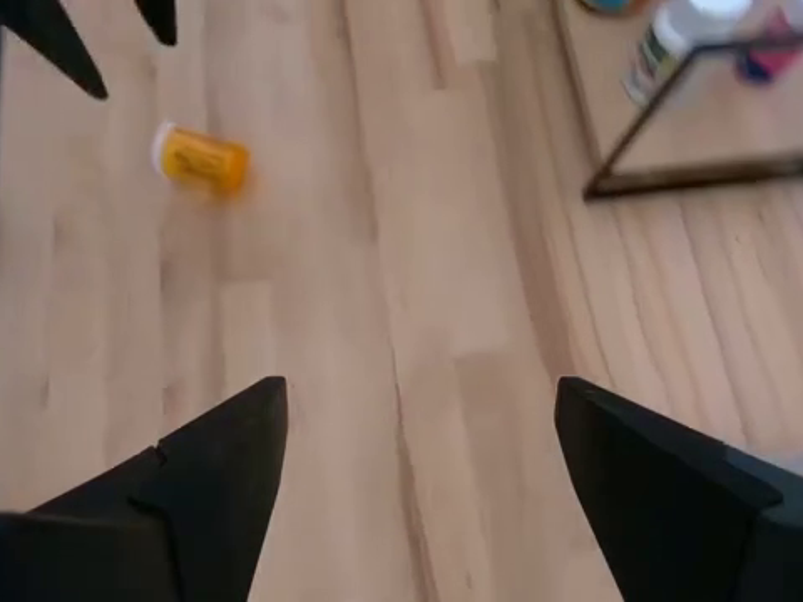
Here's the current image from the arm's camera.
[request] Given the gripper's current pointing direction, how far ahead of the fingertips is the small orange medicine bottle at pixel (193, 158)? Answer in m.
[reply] 0.360
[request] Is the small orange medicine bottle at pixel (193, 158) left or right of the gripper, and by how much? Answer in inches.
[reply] left by 6.3
